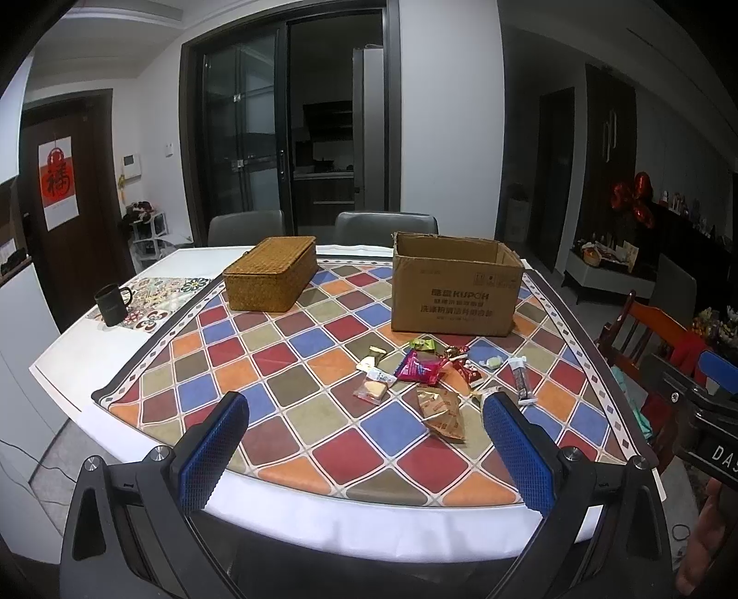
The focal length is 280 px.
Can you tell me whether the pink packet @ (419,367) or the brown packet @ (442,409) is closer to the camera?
The brown packet
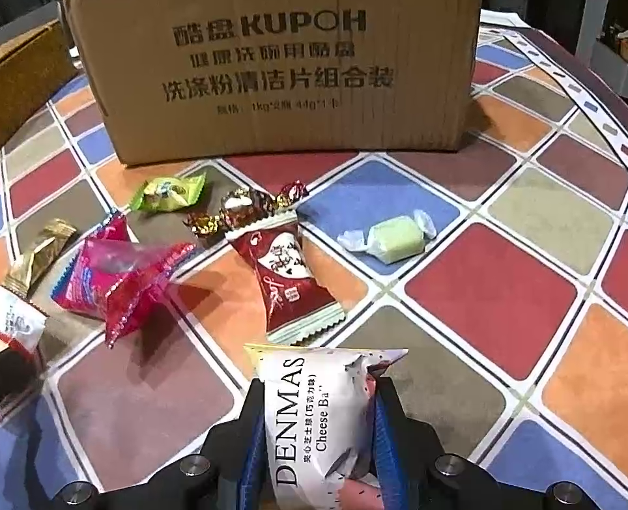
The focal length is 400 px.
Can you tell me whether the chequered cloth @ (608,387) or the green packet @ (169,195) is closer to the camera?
The chequered cloth
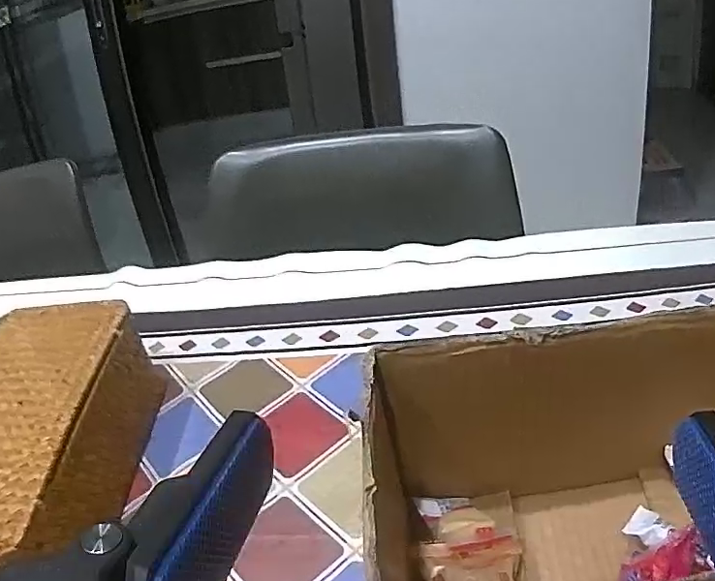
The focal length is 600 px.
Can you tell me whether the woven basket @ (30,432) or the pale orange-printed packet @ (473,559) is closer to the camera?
The pale orange-printed packet
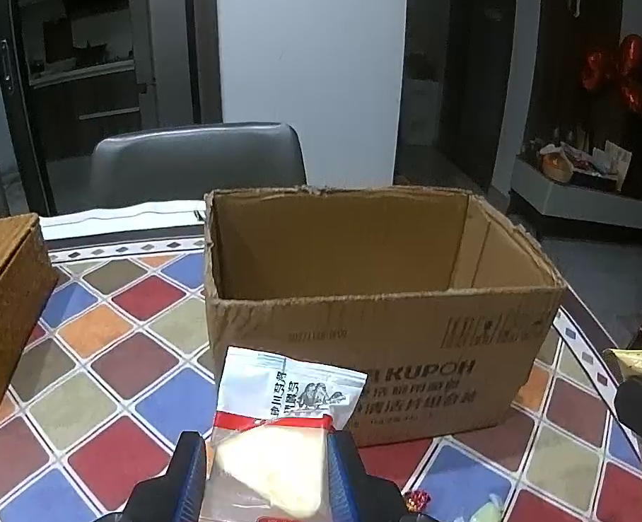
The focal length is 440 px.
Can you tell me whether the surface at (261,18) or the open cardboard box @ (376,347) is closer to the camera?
The open cardboard box @ (376,347)
